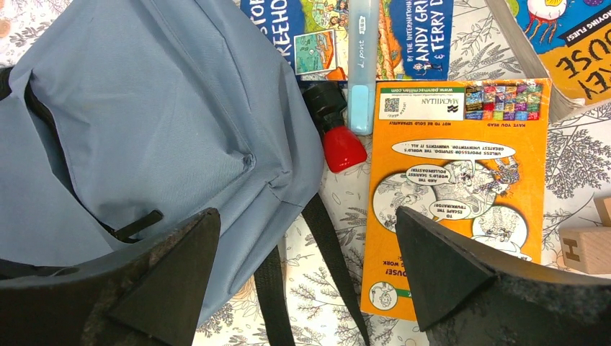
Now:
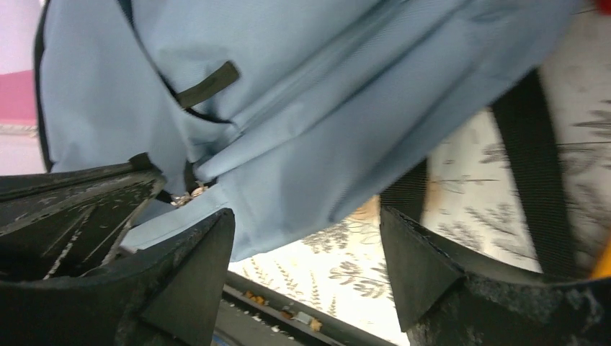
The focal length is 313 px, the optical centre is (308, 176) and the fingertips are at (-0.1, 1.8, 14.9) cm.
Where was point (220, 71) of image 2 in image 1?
[149, 215]
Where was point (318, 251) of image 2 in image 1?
[210, 334]
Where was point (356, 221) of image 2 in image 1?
[237, 301]
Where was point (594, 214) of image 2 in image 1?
[358, 263]
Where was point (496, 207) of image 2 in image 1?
[317, 270]
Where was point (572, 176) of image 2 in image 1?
[346, 245]
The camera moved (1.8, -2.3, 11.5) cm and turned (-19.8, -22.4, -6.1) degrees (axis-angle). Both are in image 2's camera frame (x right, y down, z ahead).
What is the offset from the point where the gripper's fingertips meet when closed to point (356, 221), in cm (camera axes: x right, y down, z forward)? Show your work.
In image 1: (237, 301)
Lens distortion: small
Without the rotation = (237, 301) rotated by (19.8, 22.4, 6.1) degrees = (356, 184)
Disparity in y = 184 − 221 = -37 px
Pixels from centre = 184 − 176 = 8 px
Depth = (focal length × move down − pixels from centre × move ahead) / disparity = (313 × (-2.3) − 8 × 11.5) / (-37) = (-719.9 − 92) / (-37) = -811.9 / (-37) = 21.9 cm
Right of the camera = (x − centre x) × depth / focal length = (356 − 308) × 21.9 / 313 = 3.4 cm
Down from the camera = (y − centre y) × depth / focal length = (221 − 176) × 21.9 / 313 = 3.1 cm
From the fingertips = (right, down, depth) − fingertips = (3.4, 3.1, 21.9) − (-0.1, 1.8, 14.9) = (3.5, 1.3, 7.0) cm
Between the fingers? no
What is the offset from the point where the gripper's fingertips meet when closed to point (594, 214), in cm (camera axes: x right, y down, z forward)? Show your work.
In image 1: (358, 263)
Lens distortion: small
Without the rotation = (358, 263) rotated by (19.8, 22.4, 6.1) degrees = (490, 168)
Disparity in x = 490 − 594 = -104 px
Pixels from centre = 490 − 308 = 182 px
Depth = (focal length × move right − pixels from centre × move ahead) / disparity = (313 × 1.8 − 182 × 11.5) / (-104) = (563.4 − 2093) / (-104) = -1529.6 / (-104) = 14.7 cm
Right of the camera ≈ 13.6 cm
Down from the camera ≈ 1.8 cm
From the fingertips = (right, down, depth) − fingertips = (13.6, 1.8, 14.7) − (-0.1, 1.8, 14.9) = (13.7, 0.0, -0.2) cm
Between the fingers? no
